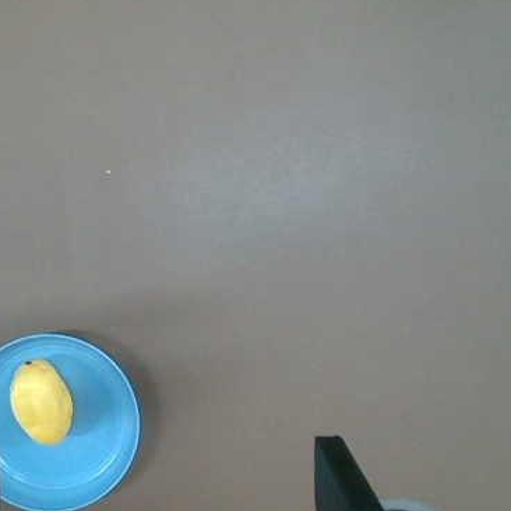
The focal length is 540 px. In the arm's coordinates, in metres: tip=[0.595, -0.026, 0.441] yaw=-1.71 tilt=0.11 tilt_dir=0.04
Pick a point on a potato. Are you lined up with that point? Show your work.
Potato: at (42, 402)
Going straight down, the gripper lands at: (186, 300)
Error right in the image ≈ -0.151 m
Error up in the image ≈ -0.101 m
Image right, in the arm's axes = (cos(yaw), sin(yaw)) = (cos(-1.71), sin(-1.71)) = (-0.139, -0.990)
Image up, in the arm's axes = (-sin(yaw), cos(yaw)) = (0.990, -0.139)
Move = error right × image right + error up × image up = -0.151 × (-0.139, -0.990) + (-0.101) × (0.990, -0.139) = (-0.079, 0.164) m
New position = tip + move = (0.595, -0.026) + (-0.079, 0.164) = (0.516, 0.138) m
Distance to move = √((-0.079)² + 0.164²) = 0.182 m
Lined up (within 0.02 m)? 0.182 ≥ 0.02, so no
